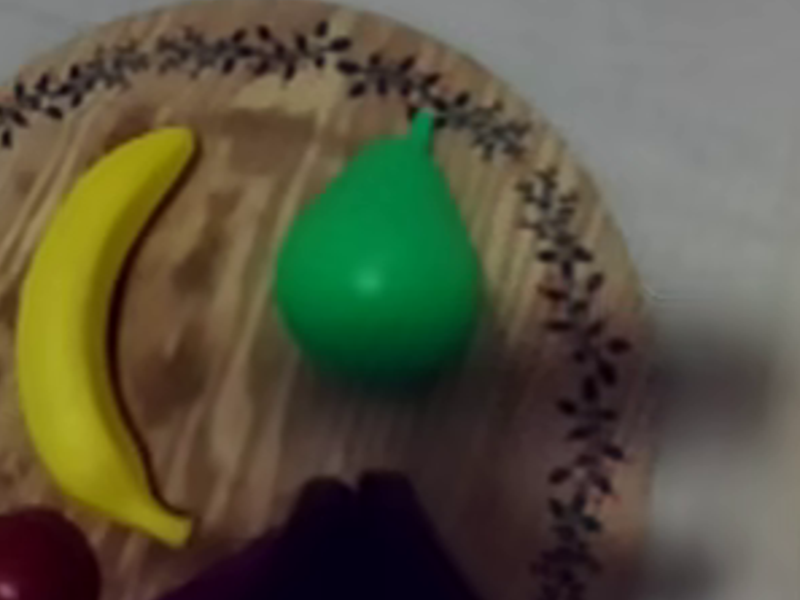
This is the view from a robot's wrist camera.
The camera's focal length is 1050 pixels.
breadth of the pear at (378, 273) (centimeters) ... 6.3
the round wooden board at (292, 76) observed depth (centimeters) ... 38.0
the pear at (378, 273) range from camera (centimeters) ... 31.2
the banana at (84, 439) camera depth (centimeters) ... 32.9
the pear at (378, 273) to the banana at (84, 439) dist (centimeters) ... 11.2
